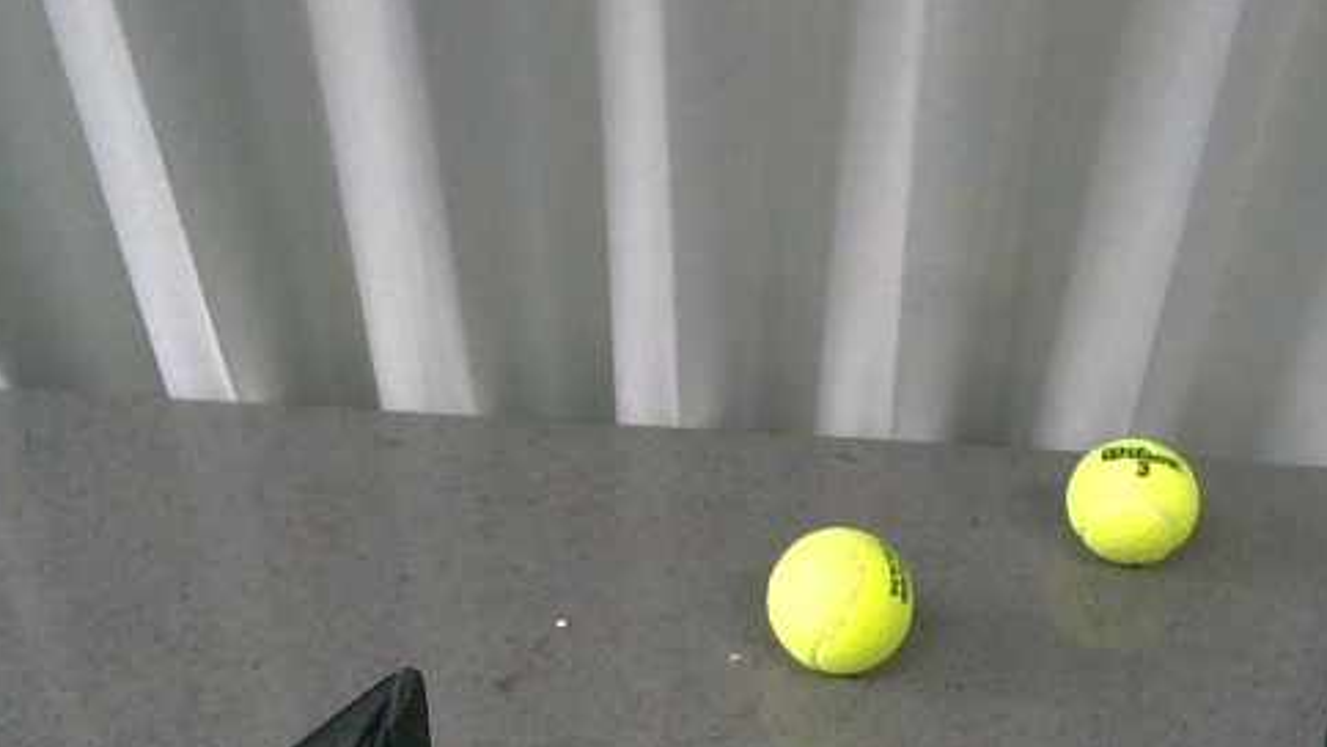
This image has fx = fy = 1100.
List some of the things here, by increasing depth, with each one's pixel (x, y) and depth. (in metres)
1. yellow tennis ball: [839, 600]; 0.479 m
2. yellow tennis ball: [1130, 501]; 0.575 m

